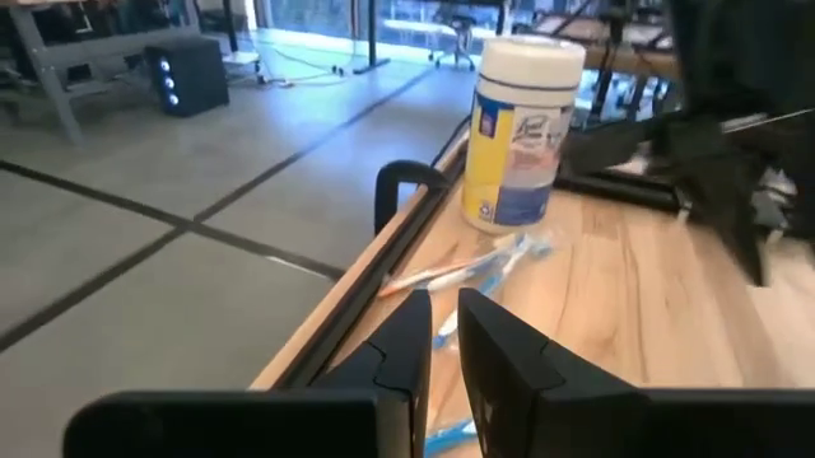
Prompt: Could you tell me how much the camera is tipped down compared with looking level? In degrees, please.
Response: 33

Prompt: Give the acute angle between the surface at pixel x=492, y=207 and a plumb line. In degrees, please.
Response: 1

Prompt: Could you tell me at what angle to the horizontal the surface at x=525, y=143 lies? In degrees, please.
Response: 90

